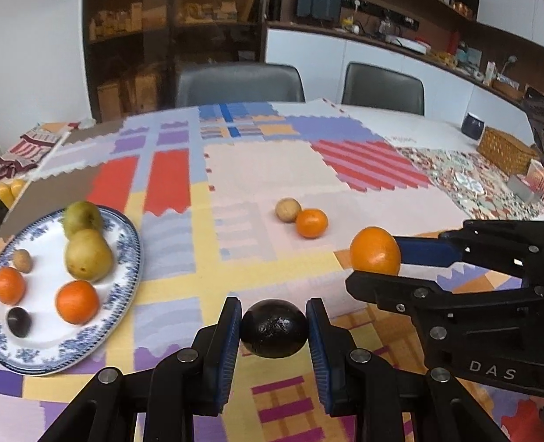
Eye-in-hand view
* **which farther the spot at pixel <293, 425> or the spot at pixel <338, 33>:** the spot at pixel <338, 33>
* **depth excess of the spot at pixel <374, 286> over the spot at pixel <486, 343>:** 69 mm
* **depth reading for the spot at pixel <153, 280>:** 228 mm
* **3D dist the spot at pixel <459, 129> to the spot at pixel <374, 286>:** 1074 mm
